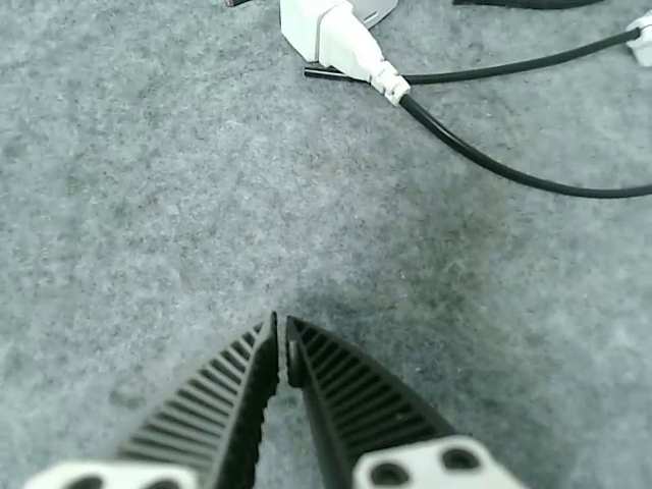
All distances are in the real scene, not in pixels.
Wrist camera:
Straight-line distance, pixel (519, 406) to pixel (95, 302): 14 cm.
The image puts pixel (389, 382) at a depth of 10 cm.
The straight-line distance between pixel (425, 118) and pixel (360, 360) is 9 cm.
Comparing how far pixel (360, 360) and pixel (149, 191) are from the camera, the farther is pixel (149, 191).
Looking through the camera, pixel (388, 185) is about 16 cm away.
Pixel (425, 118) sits 16 cm from the camera.
